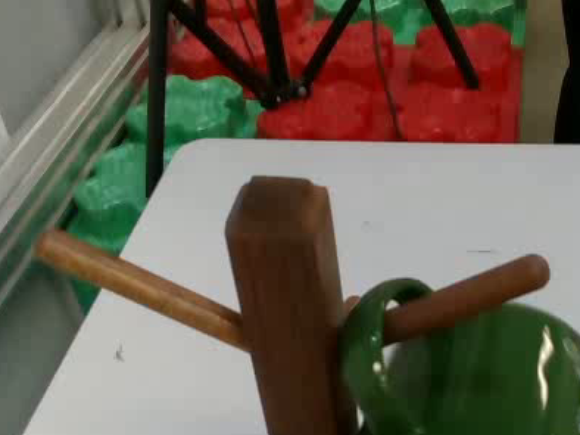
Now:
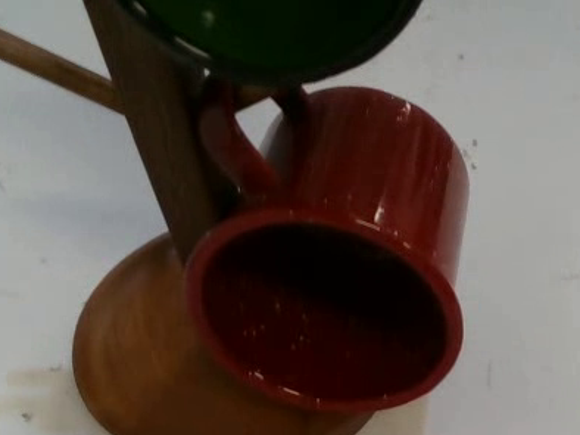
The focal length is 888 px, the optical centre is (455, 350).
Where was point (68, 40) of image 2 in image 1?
[202, 357]
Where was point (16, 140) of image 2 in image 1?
out of view
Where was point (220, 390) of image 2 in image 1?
out of view
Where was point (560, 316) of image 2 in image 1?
out of view
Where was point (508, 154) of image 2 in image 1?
out of view
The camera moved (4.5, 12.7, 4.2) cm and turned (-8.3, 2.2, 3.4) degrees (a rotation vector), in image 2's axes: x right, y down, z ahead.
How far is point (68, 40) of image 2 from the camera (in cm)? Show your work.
In image 1: (202, 357)
Lens distortion: small
Without the rotation = (202, 357) rotated by (8.3, -2.2, -3.4) degrees = (159, 243)
Parallax in y = 243 - 40 = 203 px
Pixels from centre = 243 - 350 = -107 px
Depth = (focal length * move down - pixels from centre * move ahead) / parallax = (888 * 12.7 - (-107) * 4.2) / 203 = (11277.6 - (-449.4)) / 203 = 11727 / 203 = 57.8 cm
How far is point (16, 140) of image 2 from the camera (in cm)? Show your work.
In image 1: out of view, so can't triangulate
Depth by eye ~ 52.3 cm
